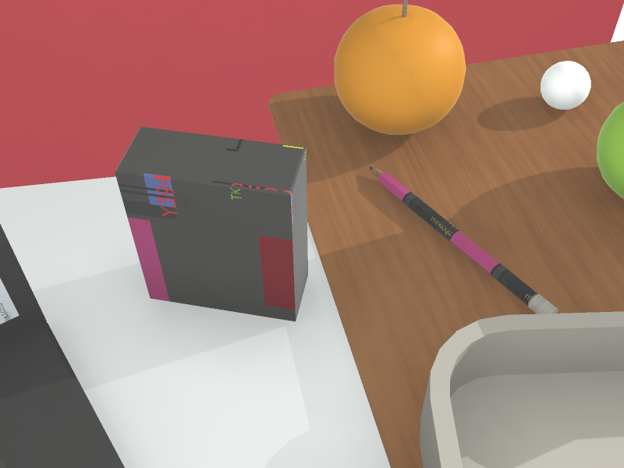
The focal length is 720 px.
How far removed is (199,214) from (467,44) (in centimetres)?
56.3

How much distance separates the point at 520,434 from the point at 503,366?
0.029 meters

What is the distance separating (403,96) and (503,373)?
0.153 meters

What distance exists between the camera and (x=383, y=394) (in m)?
0.306

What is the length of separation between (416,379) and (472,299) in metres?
0.053

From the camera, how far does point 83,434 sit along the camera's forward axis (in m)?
0.282

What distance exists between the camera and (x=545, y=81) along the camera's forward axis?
425 millimetres

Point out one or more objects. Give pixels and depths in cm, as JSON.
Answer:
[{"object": "pencil", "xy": [466, 245], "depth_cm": 35.4}, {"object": "box", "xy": [218, 220], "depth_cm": 29.1}]

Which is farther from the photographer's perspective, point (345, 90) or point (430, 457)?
point (345, 90)

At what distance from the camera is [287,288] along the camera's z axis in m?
0.315

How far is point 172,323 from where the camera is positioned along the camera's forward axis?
0.333 m

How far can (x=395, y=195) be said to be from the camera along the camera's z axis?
0.382 m

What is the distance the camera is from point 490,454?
28.4cm

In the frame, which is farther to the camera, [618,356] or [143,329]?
[143,329]

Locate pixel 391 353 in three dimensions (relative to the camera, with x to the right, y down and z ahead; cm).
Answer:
(3.5, 5.3, 31.9)

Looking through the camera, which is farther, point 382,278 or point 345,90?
point 345,90

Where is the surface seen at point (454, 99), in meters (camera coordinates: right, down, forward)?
(0.078, -0.074, 0.394)

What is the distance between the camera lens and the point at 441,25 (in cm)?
38.5
